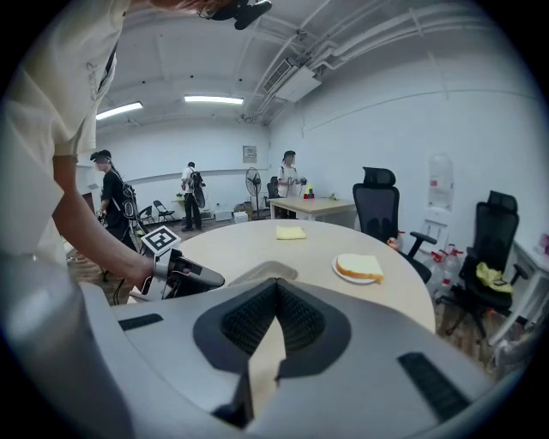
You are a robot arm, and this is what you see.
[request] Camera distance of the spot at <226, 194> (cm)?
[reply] It's roughly 382.0cm from the lens.
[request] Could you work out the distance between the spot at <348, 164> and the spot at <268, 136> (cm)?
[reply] Just about 313.4cm.
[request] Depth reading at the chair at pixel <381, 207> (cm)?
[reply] It's 89.5cm away.
